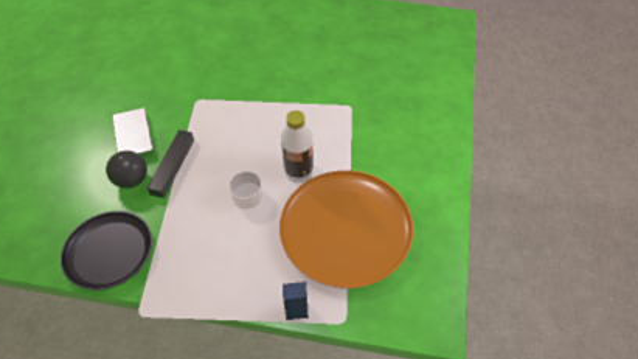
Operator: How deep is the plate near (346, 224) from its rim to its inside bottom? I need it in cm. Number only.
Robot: 1.5
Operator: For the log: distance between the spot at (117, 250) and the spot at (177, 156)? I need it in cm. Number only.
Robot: 19.0
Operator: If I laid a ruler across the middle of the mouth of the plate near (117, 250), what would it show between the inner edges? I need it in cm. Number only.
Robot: 13.4
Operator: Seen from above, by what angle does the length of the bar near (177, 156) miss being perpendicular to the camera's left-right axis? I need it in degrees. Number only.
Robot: 15
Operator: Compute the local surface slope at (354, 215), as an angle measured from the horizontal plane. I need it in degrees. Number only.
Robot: 0
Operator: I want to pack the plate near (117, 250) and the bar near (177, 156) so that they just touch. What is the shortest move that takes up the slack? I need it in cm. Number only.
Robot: 4.8
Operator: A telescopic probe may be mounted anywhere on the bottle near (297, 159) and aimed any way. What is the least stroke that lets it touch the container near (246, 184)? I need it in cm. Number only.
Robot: 4.9
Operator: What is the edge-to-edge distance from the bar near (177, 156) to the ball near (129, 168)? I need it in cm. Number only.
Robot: 1.2
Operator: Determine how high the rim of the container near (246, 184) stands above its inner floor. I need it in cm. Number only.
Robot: 3.1
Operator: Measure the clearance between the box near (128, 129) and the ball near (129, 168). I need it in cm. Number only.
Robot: 1.0
